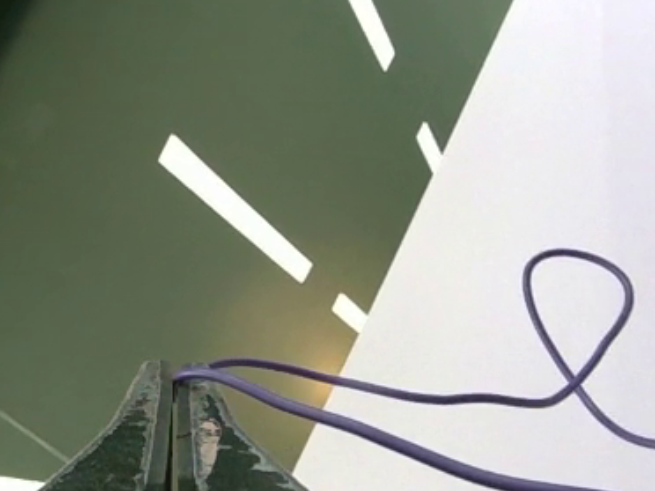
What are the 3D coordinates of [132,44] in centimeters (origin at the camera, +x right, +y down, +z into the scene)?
(-31.8, -32.7, 121.0)

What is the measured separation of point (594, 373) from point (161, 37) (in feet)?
2.767

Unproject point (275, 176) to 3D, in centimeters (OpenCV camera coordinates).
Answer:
(-7.7, -9.5, 107.2)

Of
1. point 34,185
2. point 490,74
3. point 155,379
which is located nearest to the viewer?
point 155,379

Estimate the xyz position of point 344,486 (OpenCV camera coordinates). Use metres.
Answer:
(0.013, 0.219, 0.695)

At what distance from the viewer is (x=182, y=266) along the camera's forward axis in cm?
105.9

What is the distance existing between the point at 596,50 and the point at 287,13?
52.8 centimetres

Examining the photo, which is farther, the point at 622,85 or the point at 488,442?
the point at 622,85

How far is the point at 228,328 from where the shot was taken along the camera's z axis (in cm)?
100.8

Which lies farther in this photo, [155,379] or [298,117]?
[298,117]

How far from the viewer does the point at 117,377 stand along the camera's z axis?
3.343 ft

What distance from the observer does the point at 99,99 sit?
3.904 feet

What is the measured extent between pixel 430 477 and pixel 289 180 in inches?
19.89

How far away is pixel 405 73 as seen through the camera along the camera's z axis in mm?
1078

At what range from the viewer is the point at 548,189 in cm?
73.2

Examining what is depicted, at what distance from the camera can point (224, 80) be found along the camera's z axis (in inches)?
45.08

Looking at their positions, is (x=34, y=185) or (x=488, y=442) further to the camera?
(x=34, y=185)

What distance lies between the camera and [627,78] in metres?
0.742

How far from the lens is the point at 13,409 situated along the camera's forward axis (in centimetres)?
104.7

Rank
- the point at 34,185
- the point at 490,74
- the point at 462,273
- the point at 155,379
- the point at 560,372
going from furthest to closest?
1. the point at 34,185
2. the point at 490,74
3. the point at 462,273
4. the point at 560,372
5. the point at 155,379

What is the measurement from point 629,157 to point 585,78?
3.49 inches

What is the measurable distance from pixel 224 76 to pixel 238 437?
43.18 inches

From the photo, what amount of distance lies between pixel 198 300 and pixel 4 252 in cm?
35.3
